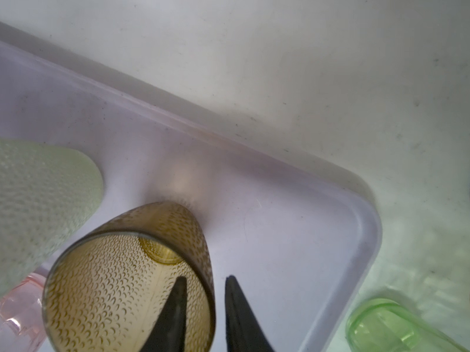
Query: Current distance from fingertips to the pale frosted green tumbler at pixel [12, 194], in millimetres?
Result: Around 88 mm to the pale frosted green tumbler at pixel [12, 194].
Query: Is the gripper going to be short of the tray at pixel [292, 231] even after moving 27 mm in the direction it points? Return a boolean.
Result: true
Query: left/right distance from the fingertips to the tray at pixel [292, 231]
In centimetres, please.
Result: My estimate is 6.8 cm to the right.
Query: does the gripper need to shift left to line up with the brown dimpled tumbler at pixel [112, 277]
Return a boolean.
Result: true
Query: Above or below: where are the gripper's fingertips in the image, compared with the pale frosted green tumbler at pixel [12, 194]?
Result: The gripper's fingertips appear below the pale frosted green tumbler at pixel [12, 194] in the image.
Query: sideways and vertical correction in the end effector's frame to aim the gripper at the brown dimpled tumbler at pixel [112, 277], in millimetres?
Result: To line the gripper up with the brown dimpled tumbler at pixel [112, 277] in its own frame, it should move 57 mm to the left and 22 mm down.
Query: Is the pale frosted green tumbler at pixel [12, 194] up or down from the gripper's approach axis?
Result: To aim directly at the pale frosted green tumbler at pixel [12, 194], the end effector must shift, in its own frame, up.
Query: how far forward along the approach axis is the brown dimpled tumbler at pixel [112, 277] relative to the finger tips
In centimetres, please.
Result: Approx. 2.0 cm.
